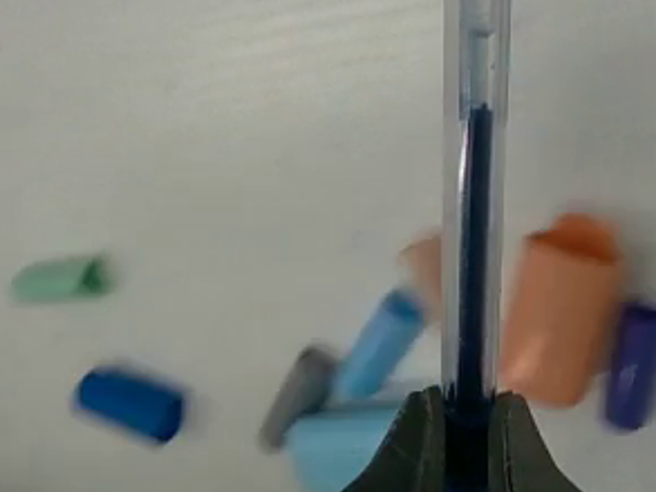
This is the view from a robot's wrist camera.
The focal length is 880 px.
**Depth-wise, which is further back, the spot at <428, 363> or the spot at <578, 195>?**
the spot at <428, 363>

**From the camera's point of view, is the spot at <589, 36> or the spot at <92, 103> farther away?**
the spot at <92, 103>

**In terms of depth, which comes first from the camera: the spot at <410, 363> or the spot at <529, 242>?**
the spot at <529, 242>

